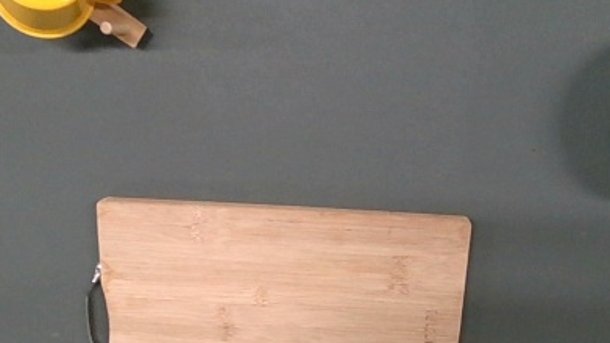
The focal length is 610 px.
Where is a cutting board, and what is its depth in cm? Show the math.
Position in the image: (297, 326)
Endpoints: (110, 318), (457, 337)
Size in the image = √((457 - 110)² + (337 - 318)²) = 348 px
Actual size ≈ 32.5 cm
Distance from the camera = focal length · actual size / size in the image = 610 · 32.5 / 348 = 57.0 cm
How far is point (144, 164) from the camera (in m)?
0.542
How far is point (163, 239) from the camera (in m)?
0.547
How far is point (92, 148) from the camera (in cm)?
54.2
